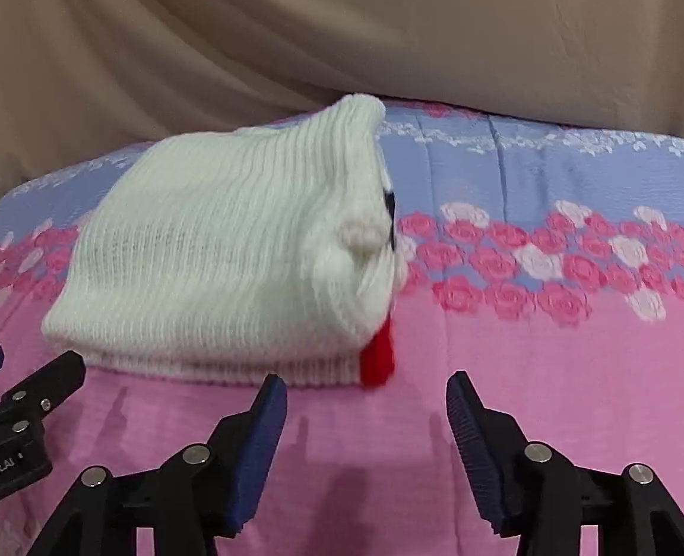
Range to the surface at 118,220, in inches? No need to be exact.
About 8in.

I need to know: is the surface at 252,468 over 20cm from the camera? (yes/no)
No.

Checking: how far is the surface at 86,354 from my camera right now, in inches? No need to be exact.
7in.

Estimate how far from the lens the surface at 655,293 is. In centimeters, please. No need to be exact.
Estimated at 19cm.

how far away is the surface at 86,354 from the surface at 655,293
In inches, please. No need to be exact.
Best guess: 15in.

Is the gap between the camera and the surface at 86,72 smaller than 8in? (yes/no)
No.

